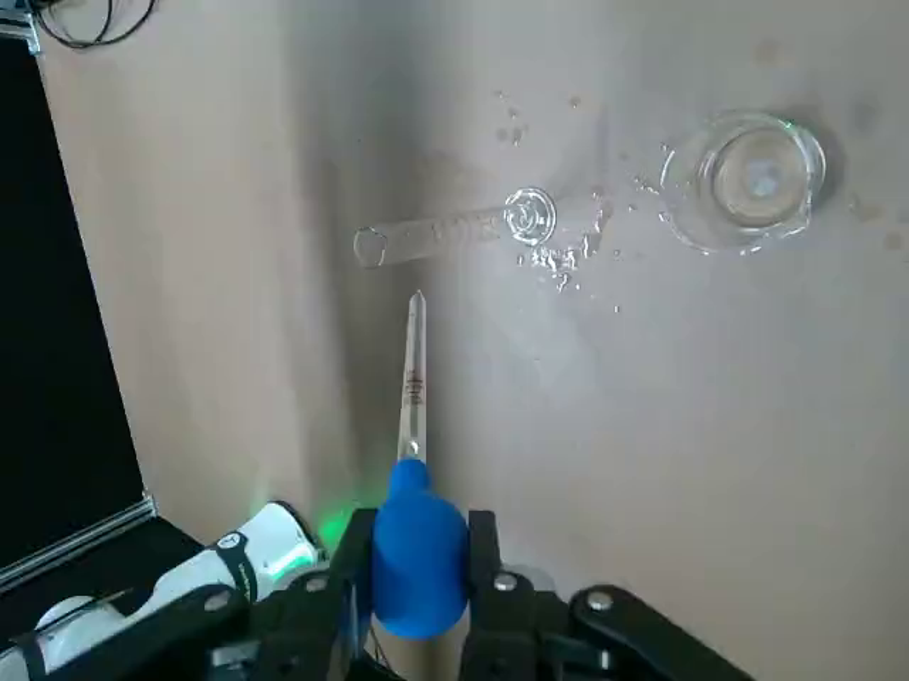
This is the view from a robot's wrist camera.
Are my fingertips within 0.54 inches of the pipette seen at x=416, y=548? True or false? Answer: False.
